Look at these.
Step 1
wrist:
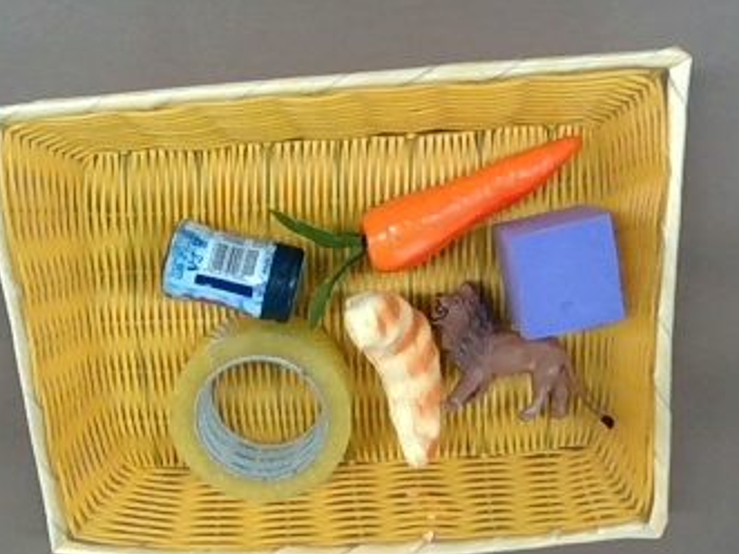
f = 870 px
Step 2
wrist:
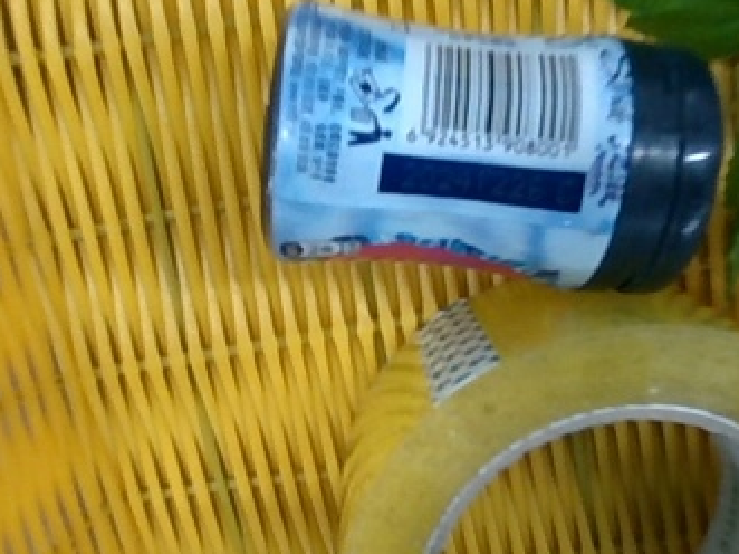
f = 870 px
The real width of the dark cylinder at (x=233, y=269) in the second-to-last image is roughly 4.2 centimetres.
